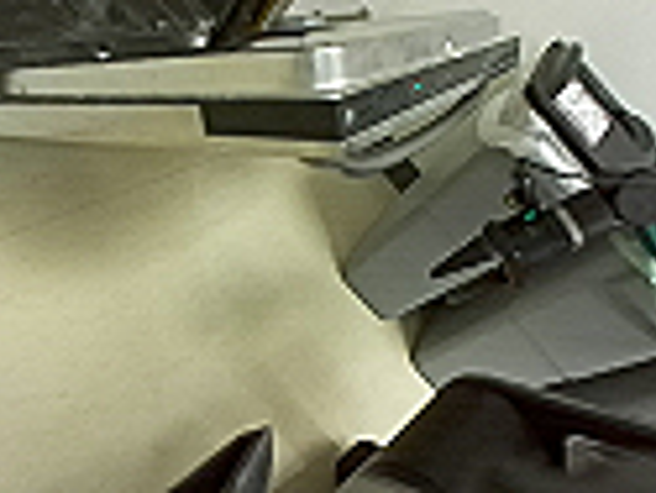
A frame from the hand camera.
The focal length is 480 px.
> The point at (x=532, y=91) from the pale floor seen at (x=97, y=301), distance (cm)?
It comes to 83.9 centimeters.
> Tell me which of the point at (x=34, y=333) and the point at (x=238, y=338) is more distant from the lens.
The point at (x=238, y=338) is further.
> Camera distance of the pale floor seen at (x=97, y=301) (cm)?
90.3 centimeters.
